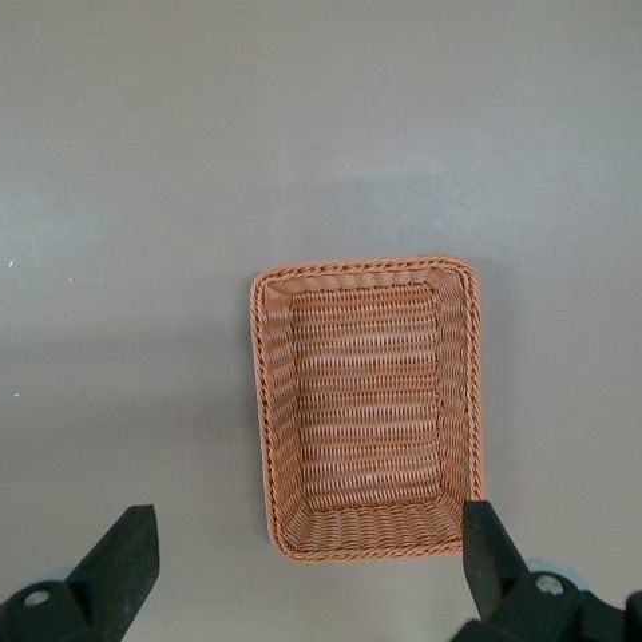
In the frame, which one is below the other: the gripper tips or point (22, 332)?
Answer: the gripper tips
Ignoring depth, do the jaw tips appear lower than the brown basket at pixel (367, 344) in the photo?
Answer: yes
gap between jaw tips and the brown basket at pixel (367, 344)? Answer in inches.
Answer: 18
